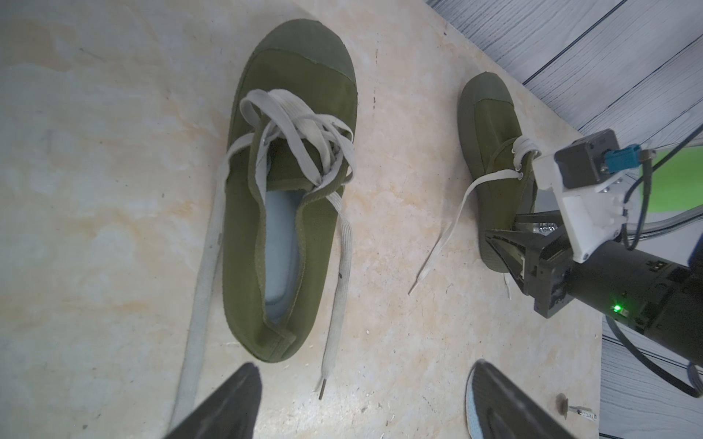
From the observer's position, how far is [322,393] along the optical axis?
241 millimetres

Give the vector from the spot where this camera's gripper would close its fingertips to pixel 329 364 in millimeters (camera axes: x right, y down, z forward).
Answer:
(-29, 73, 148)

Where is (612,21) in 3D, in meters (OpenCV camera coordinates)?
(0.353, -0.277, 0.343)

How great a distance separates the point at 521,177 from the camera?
0.920 ft

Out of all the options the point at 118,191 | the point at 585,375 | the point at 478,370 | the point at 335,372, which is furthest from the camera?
the point at 585,375

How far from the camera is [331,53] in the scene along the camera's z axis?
0.21m

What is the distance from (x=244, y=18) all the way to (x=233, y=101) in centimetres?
7.3

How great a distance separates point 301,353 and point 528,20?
50.1 centimetres

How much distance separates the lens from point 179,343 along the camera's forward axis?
0.614 ft

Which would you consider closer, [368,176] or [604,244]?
[604,244]

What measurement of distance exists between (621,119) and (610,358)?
0.52 meters

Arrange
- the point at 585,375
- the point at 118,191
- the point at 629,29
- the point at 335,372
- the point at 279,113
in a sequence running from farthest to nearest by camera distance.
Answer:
the point at 585,375, the point at 629,29, the point at 335,372, the point at 118,191, the point at 279,113

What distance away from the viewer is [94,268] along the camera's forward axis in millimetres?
166

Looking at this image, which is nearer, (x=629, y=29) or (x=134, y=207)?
(x=134, y=207)

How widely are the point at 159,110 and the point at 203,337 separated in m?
0.17

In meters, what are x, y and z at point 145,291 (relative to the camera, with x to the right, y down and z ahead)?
(-0.155, 0.040, 0.179)

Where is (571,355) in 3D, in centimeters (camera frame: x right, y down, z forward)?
(43.8, 23.7, 50.6)

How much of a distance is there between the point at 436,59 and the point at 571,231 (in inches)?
10.59

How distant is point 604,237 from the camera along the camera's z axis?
0.20 meters

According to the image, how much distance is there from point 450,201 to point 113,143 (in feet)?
1.12

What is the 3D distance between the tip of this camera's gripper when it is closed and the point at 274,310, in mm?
114

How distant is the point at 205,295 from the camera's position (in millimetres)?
196

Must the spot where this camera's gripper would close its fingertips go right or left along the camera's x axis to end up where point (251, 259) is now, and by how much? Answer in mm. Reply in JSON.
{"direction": "left", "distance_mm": 73}

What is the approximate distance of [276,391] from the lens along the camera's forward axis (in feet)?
0.72

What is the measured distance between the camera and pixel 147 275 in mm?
179

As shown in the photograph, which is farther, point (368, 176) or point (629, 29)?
point (629, 29)

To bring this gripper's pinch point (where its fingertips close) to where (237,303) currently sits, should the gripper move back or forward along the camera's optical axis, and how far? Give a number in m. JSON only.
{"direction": "forward", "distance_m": 0.070}
